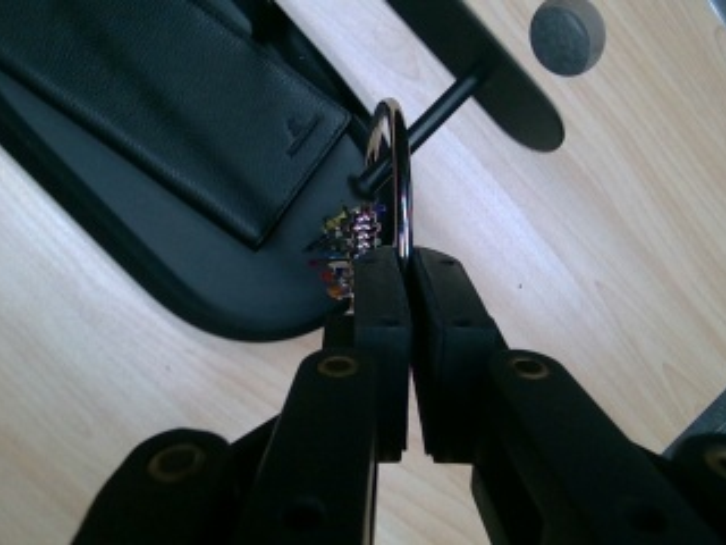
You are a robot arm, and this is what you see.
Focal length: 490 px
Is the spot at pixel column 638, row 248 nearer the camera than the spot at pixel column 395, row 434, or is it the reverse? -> the spot at pixel column 395, row 434
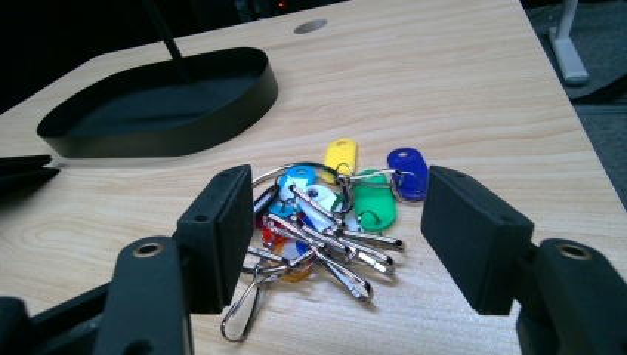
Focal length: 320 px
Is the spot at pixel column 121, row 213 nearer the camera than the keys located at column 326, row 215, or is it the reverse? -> the keys located at column 326, row 215
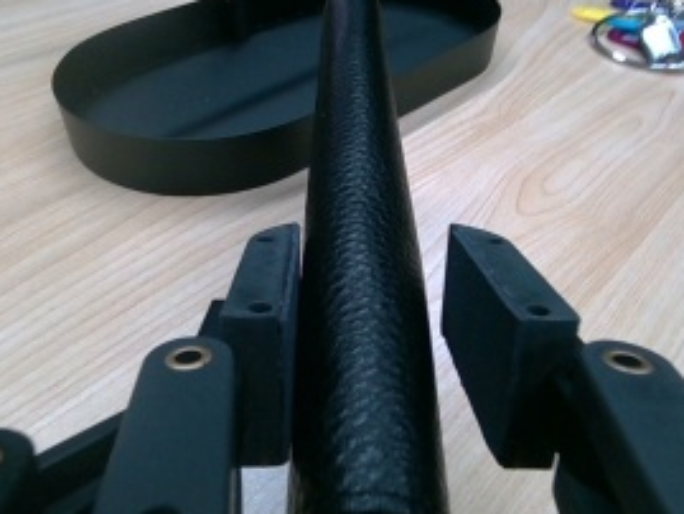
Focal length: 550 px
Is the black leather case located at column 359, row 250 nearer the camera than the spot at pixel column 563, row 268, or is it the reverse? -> the black leather case located at column 359, row 250
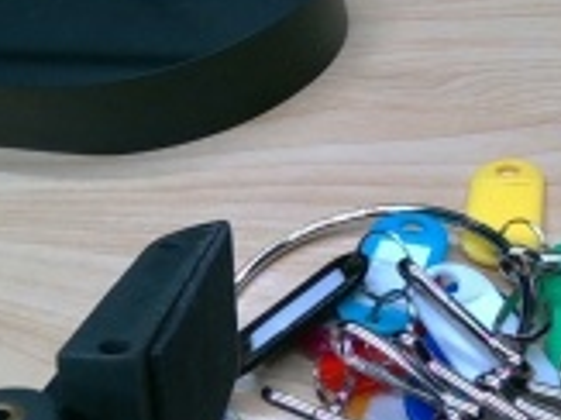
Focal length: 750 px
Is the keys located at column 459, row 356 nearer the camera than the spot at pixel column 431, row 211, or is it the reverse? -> the keys located at column 459, row 356
